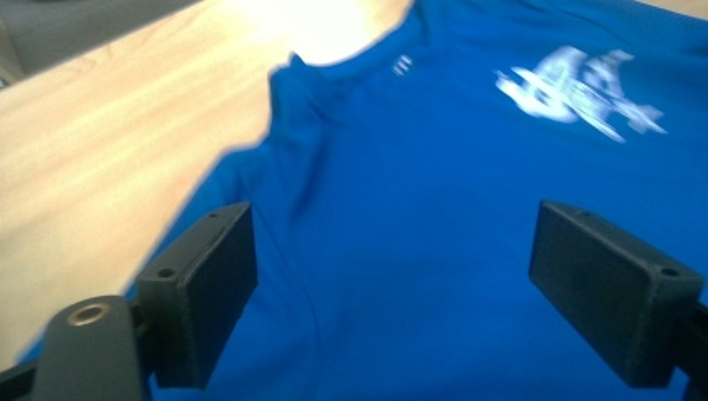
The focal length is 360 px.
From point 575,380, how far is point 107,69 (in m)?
0.342

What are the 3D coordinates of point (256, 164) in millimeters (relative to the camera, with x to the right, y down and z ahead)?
(-57, -21, 211)

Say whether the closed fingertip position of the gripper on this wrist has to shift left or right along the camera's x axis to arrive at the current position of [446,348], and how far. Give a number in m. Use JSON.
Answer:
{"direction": "right", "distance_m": 0.031}

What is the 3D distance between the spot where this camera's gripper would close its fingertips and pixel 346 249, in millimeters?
73

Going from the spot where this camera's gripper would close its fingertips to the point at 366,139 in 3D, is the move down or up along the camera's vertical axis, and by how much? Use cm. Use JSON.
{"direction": "up", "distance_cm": 4.4}

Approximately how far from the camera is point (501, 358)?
0.508ft

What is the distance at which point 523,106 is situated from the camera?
22.6cm

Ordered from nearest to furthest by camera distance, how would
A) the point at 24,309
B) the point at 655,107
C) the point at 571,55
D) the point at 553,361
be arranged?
the point at 553,361 < the point at 24,309 < the point at 655,107 < the point at 571,55

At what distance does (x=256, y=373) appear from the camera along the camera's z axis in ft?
0.514

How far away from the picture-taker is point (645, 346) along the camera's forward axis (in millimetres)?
65

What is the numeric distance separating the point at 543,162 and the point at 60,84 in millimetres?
328

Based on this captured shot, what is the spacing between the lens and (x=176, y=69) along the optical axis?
0.856 feet

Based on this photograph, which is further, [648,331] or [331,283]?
[331,283]

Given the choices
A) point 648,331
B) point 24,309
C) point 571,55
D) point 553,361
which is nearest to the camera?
point 648,331

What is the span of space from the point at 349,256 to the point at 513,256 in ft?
0.265

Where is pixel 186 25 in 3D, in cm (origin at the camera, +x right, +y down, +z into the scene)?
(-13.3, -13.9, 28.6)

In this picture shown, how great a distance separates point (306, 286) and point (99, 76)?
0.226 meters

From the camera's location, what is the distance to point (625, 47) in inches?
9.75

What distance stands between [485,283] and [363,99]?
0.442 ft

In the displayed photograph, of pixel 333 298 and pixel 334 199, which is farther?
pixel 334 199

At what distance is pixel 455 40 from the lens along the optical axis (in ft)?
0.854

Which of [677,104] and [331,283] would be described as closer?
[331,283]

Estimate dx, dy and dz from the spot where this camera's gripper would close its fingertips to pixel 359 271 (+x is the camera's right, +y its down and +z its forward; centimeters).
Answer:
(-0.7, 2.7, 6.4)

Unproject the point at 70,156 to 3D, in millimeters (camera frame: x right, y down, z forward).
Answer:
(-178, -28, 225)

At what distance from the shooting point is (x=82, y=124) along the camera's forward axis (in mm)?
238

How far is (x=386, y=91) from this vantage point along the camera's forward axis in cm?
23.8

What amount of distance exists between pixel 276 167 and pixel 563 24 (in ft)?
0.770
